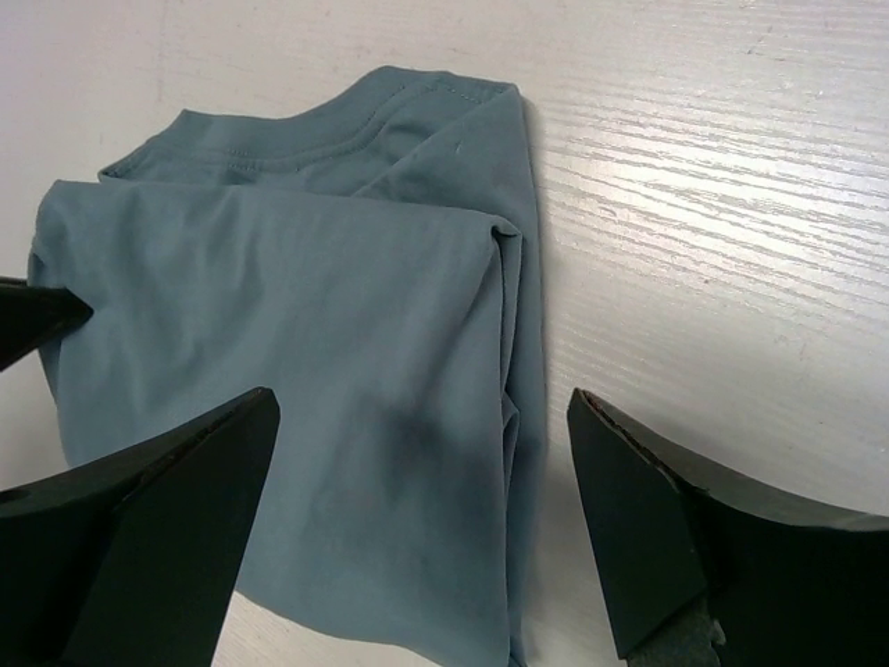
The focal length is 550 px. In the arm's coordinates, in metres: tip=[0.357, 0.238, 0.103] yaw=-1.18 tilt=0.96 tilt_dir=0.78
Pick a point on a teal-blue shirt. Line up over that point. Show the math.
Teal-blue shirt: at (306, 334)
Where the gripper would land: (498, 384)
Offset right in the picture ≈ -0.085 m
Offset up in the picture ≈ 0.017 m
Picture right, in the arm's axes = (cos(yaw), sin(yaw)) = (cos(-1.18), sin(-1.18)) = (0.381, -0.925)
Picture up, in the arm's axes = (-sin(yaw), cos(yaw)) = (0.925, 0.381)
Move = offset right × picture right + offset up × picture up = -0.085 × (0.381, -0.925) + 0.017 × (0.925, 0.381) = (-0.017, 0.085) m
Goal = tip + move = (0.357, 0.238) + (-0.017, 0.085) = (0.340, 0.323) m
Distance to move = √((-0.017)² + 0.085²) = 0.087 m
Lined up already (within 0.02 m)? 0.087 ≥ 0.02, so no
